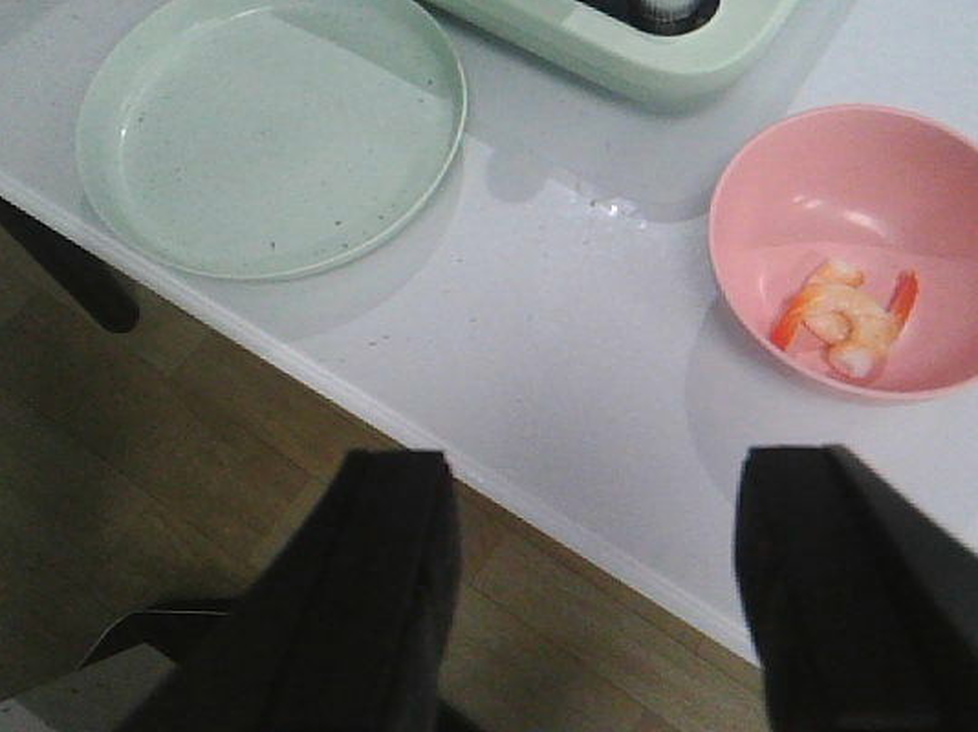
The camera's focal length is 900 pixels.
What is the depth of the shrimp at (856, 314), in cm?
38.3
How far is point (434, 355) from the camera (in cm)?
40.2
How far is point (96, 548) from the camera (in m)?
1.104
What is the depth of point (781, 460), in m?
0.106
